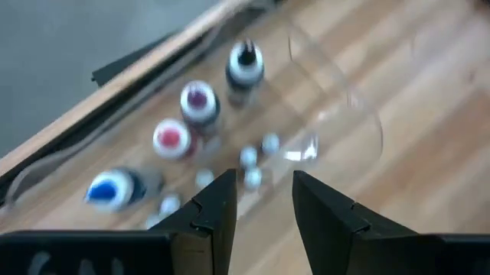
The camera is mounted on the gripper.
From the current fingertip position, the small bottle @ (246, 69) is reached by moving 1.1 cm to the left, 4.0 cm up and 12.1 cm forward.
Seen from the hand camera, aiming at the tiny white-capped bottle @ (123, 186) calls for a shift down.
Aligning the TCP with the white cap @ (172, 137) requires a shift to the left.
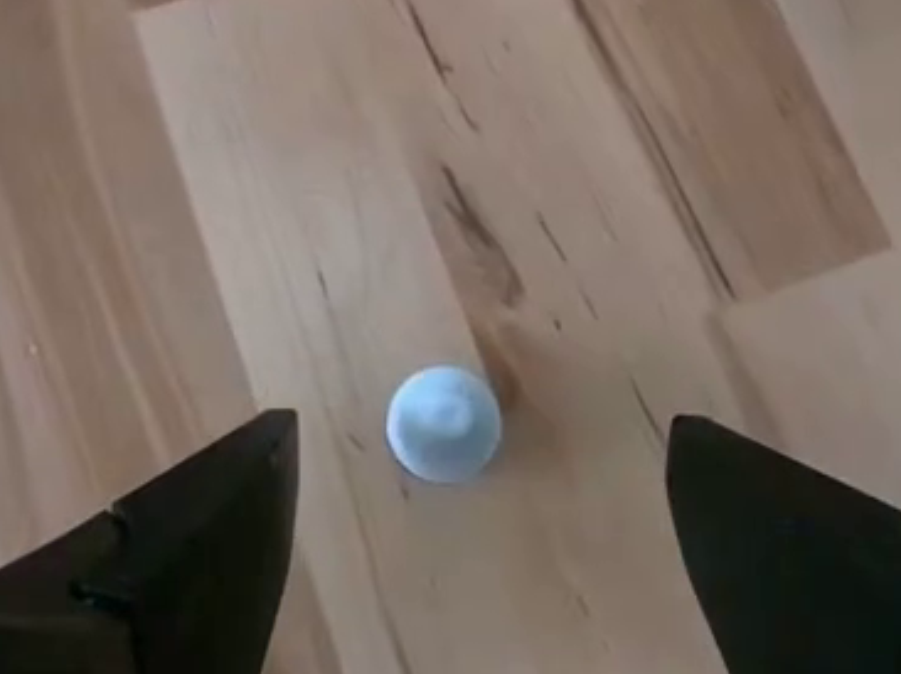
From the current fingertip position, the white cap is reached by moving 0.7 cm to the left, 0.3 cm up and 0.5 cm forward.
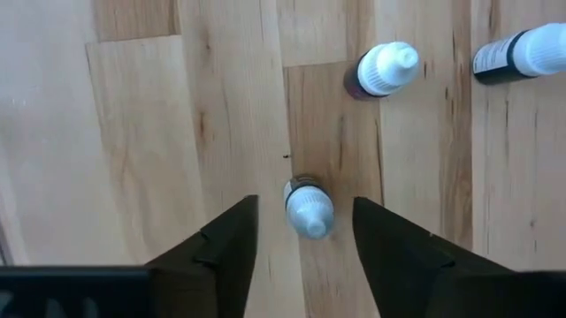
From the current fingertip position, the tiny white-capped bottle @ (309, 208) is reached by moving 0.1 cm to the left, 0.5 cm up and 0.7 cm back.
